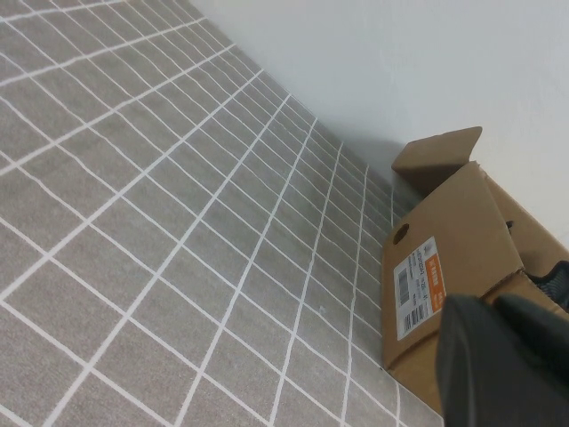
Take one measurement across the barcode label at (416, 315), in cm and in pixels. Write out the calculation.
Actual span ≈ 1.9 cm
Edge pixels: (404, 324), (423, 310)
Span in the image = √((423 − 404)² + (324 − 310)²) = 24 px
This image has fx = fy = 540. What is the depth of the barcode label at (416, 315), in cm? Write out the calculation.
Depth = focal length × actual span ÷ span in the image = 540 × 1.9 ÷ 24 = 42.8 cm
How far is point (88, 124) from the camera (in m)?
0.369
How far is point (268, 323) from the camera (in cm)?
35.3
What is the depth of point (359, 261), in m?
0.517
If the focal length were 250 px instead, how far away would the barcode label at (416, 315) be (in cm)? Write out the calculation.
Depth = focal length × actual span ÷ span in the image = 250 × 1.9 ÷ 24 = 19.8 cm
